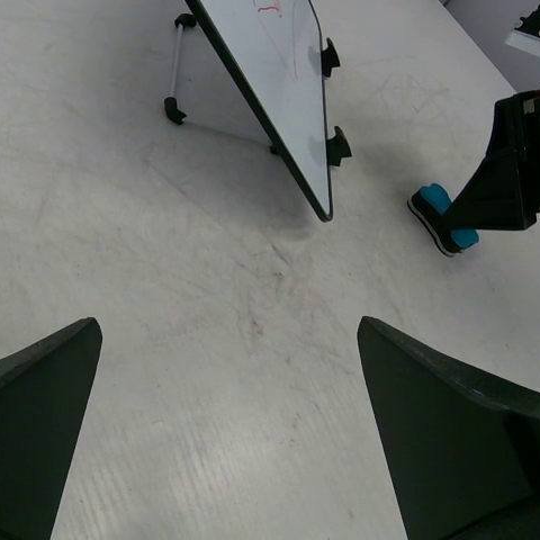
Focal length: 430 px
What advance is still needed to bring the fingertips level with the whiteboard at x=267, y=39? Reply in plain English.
Along the gripper's pointing direction, the whiteboard at x=267, y=39 lies ahead of the fingertips by 23.3 cm.
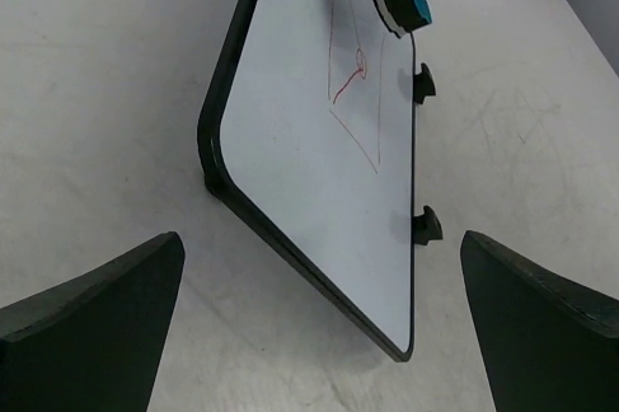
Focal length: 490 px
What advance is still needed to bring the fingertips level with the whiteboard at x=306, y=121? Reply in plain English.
Along the gripper's pointing direction, the whiteboard at x=306, y=121 lies ahead of the fingertips by 7.8 cm.
